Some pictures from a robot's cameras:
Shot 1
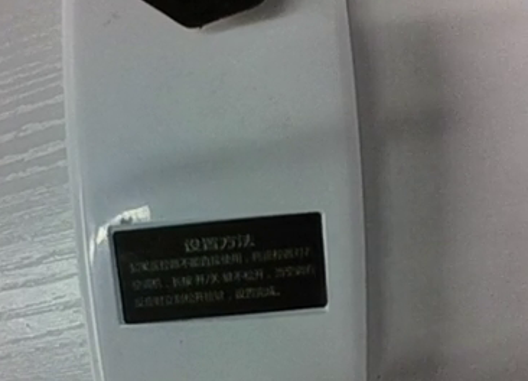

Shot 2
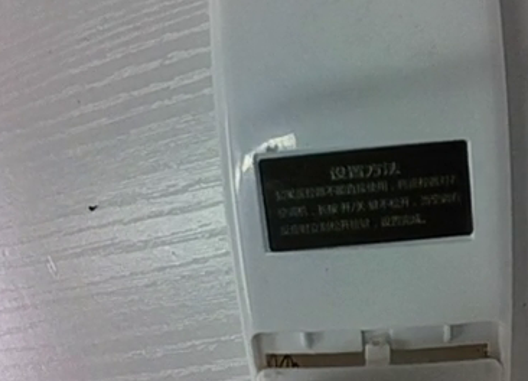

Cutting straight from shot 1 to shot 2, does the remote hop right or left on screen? right
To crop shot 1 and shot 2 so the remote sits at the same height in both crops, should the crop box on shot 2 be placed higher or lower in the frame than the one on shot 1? higher
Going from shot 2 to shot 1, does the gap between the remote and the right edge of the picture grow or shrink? grow
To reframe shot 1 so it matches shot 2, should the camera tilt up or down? down
